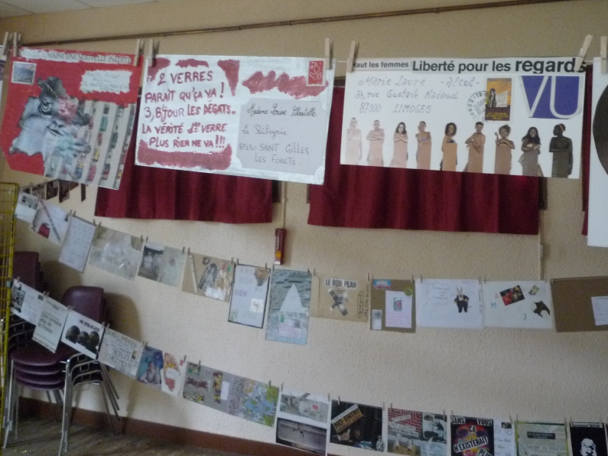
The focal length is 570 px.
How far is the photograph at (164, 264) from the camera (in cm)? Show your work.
Opposite edges: (140, 259), (183, 269)
Actual size ≈ 17.5 cm
Size in the image = √((183 − 140)² + (269 − 259)²) = 44 px
Distance = focal length × actual size ÷ size in the image = 570 × 17.5 ÷ 44 = 226.7 cm
